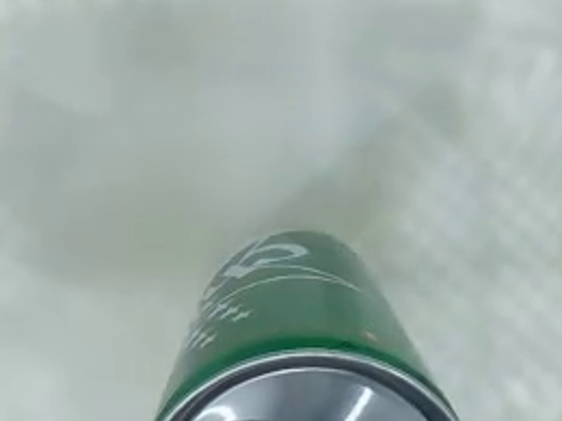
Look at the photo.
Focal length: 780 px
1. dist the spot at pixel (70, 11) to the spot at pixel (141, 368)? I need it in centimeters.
Approximately 11.6cm.
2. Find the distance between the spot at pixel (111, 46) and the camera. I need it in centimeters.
Approximately 23.4cm.
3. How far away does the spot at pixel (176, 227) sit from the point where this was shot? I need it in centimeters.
Approximately 24.3cm.
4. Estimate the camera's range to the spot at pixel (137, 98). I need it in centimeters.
Approximately 23.6cm.
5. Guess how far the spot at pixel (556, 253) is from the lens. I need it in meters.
Approximately 0.248m.
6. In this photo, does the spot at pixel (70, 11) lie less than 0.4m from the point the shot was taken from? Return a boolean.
True
